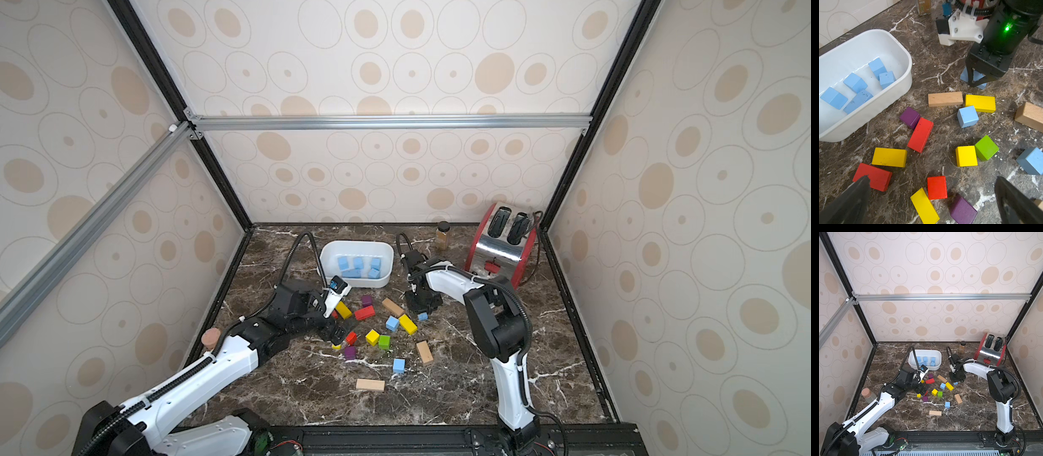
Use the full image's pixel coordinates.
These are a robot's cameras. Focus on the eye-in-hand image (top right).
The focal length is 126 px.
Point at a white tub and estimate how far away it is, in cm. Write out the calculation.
Position in the image: (907, 56)
Edges: (825, 53), (866, 123)
Size in pixels = √((866 - 825)² + (123 - 53)²) = 81 px
Actual size ≈ 16.8 cm
Distance = focal length · actual size / size in pixels = 126 · 16.8 / 81 = 26.1 cm
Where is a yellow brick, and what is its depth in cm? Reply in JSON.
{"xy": [980, 103], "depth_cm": 26.3}
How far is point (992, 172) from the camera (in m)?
0.227
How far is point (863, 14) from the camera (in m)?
0.429
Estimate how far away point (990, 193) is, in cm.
21.5
